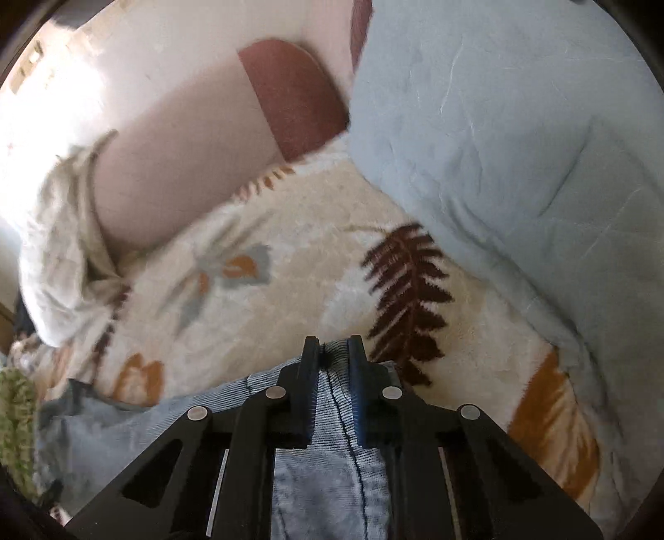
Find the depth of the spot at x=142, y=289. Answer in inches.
11.5

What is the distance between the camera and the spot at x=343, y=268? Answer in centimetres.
20.4

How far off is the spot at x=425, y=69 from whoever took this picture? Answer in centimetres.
13.0

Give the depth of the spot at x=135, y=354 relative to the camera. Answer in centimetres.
22.3

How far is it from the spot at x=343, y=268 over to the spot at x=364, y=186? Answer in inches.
4.3

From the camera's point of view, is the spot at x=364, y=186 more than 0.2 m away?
Yes.

